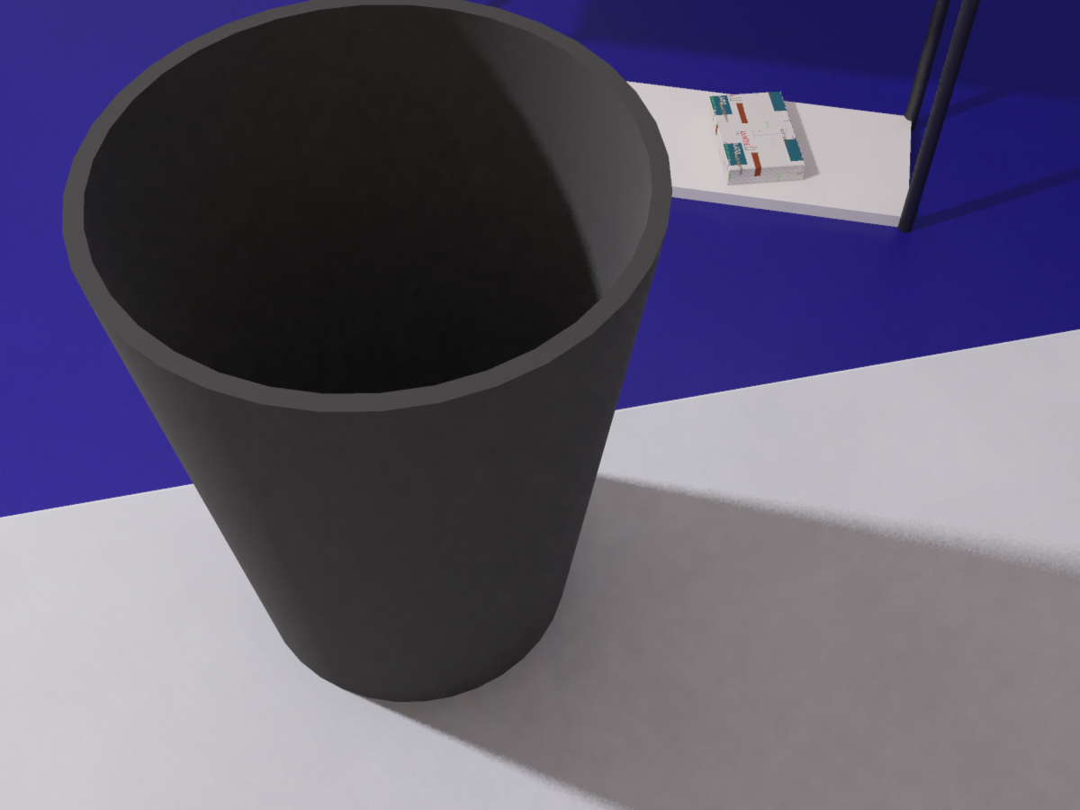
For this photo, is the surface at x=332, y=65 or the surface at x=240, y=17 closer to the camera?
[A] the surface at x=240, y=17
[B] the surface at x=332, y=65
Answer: [B]
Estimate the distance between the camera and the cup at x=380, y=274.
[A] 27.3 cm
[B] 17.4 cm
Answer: [A]
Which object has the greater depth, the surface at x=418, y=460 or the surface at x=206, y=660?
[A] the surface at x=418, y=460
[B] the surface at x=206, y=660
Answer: [B]
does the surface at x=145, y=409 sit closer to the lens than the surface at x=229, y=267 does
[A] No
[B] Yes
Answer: [A]
